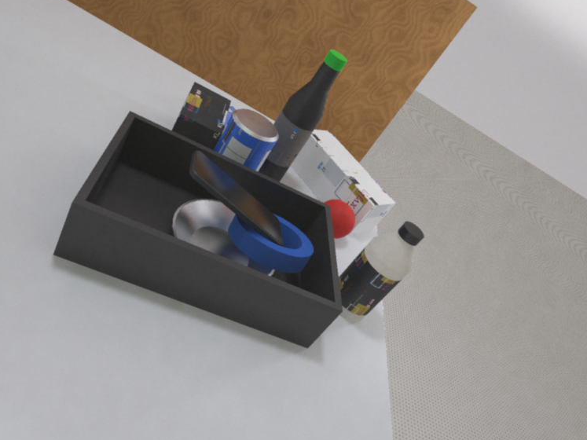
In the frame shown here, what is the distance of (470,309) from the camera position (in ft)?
7.410

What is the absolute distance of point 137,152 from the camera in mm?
623

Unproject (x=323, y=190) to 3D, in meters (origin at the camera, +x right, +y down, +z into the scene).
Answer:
(0.052, -0.052, 0.836)

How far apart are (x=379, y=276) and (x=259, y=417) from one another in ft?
0.749

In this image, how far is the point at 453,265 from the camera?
2.500 meters

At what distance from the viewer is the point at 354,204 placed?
79.5 cm

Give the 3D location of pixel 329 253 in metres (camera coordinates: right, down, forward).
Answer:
(0.046, 0.042, 0.602)

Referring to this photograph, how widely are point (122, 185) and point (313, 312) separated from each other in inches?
11.41

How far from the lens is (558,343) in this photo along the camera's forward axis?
247.9 centimetres

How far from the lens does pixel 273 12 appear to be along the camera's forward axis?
1055 mm

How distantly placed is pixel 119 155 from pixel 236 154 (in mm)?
155

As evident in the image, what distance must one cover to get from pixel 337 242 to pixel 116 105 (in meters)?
0.407

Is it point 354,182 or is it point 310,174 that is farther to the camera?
point 310,174

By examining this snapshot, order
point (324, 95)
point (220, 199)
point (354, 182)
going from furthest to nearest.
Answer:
point (354, 182) > point (324, 95) > point (220, 199)

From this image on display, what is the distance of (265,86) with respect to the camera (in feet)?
3.778

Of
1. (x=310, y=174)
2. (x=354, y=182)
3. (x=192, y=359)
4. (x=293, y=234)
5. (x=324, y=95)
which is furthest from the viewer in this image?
(x=310, y=174)

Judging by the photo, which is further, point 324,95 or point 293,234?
point 324,95

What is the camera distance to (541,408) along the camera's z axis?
196.9cm

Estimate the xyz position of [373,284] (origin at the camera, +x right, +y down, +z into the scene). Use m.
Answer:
(0.102, 0.081, 0.607)

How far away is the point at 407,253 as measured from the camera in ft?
1.944

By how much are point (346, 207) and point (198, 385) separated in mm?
384

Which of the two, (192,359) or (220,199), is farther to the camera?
(220,199)

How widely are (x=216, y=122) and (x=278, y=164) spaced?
0.425 feet
